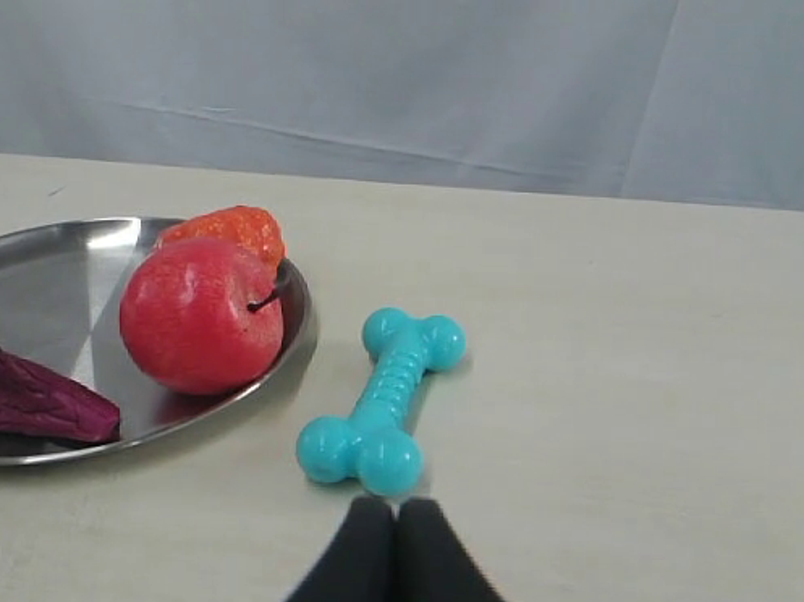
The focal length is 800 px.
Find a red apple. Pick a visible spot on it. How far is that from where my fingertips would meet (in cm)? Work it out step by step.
Where the fingertips would meet: pixel (387, 579), depth ≈ 12.0 cm
Red apple: pixel (193, 335), depth ≈ 38.4 cm
Forward = object depth - fingertip depth = 38.4 - 12.0 = 26.4 cm
Right of the fingertips ≈ -9.0 cm
Down from the fingertips ≈ -4.3 cm
Total distance = √(forward² + right² + down²) = √(26.4² + (-9.0)² + (-4.3)²) = 28.2 cm
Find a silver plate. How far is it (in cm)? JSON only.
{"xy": [39, 290], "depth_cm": 51.6}
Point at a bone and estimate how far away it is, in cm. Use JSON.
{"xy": [366, 445], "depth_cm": 36.1}
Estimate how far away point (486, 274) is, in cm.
54.6
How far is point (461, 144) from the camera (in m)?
1.048
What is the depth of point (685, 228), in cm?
60.7
